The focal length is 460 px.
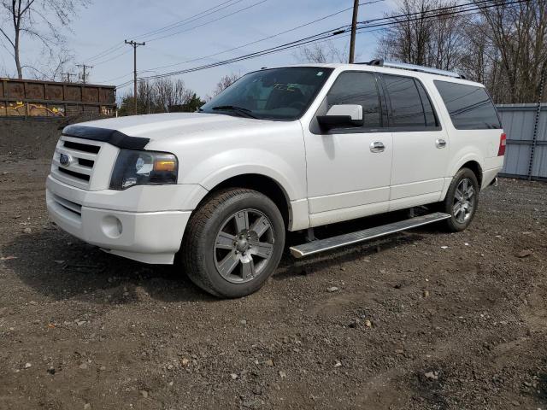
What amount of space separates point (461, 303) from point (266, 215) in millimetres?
1823

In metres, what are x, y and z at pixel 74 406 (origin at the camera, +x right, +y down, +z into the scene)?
(-1.03, 1.04, 2.38)

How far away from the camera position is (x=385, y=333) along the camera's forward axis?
331cm

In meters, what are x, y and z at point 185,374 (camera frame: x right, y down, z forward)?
(-0.52, 1.00, 2.71)

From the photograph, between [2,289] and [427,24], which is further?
[427,24]

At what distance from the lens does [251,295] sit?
3816mm

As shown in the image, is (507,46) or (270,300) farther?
(507,46)

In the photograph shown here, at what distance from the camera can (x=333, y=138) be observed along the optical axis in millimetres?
4125

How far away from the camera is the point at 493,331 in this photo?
3402 mm

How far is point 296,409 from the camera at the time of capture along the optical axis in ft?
8.05

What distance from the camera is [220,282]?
3547mm

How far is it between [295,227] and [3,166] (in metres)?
11.7

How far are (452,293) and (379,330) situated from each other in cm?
114

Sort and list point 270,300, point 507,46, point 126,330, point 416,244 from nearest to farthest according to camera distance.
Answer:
point 126,330 < point 270,300 < point 416,244 < point 507,46

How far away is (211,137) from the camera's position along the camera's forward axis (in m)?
3.40

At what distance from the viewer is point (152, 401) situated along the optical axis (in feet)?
8.07

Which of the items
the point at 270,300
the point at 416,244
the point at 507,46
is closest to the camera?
the point at 270,300

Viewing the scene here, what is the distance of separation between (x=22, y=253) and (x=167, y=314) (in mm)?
2096

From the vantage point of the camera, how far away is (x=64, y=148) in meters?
3.83

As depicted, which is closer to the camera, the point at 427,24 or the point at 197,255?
the point at 197,255

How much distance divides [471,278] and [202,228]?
2773mm

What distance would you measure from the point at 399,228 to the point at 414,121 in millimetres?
1209

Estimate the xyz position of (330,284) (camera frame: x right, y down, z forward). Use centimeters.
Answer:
(52, 73, 417)
